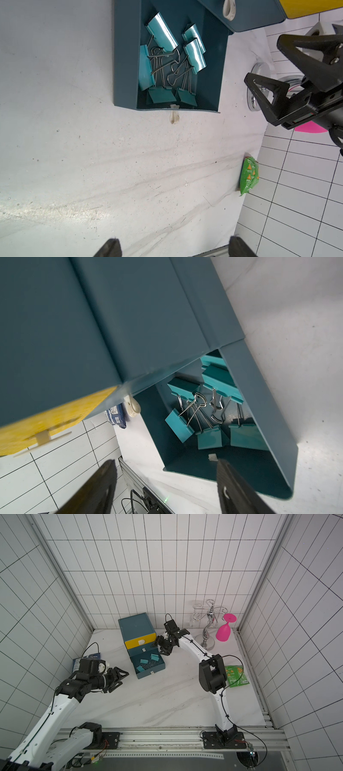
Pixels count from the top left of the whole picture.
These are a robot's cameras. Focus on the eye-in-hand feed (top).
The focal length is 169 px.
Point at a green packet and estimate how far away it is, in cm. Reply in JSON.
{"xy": [249, 177], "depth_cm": 63.2}
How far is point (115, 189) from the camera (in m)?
0.271
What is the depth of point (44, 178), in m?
0.198
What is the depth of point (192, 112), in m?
0.371
